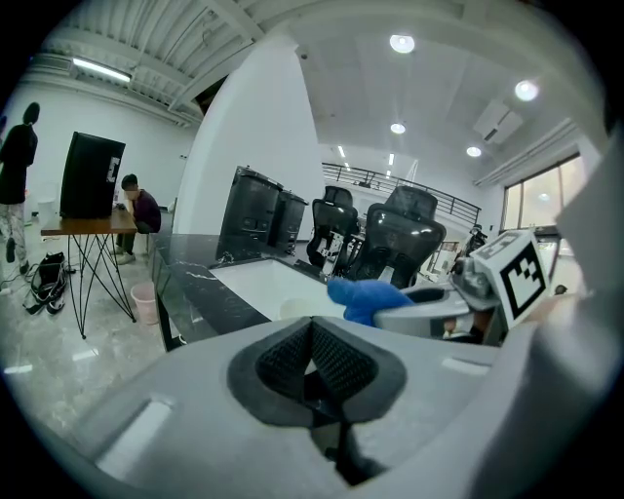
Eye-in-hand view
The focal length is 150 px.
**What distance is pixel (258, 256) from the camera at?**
Approx. 21.6 in

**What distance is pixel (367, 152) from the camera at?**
Approx. 212.7 in

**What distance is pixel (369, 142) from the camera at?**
Approx. 199.3 in

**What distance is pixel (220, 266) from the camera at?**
Approx. 14.7 in

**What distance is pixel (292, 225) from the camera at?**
Approx. 88.4 in

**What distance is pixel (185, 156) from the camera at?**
Approx. 101.9 in

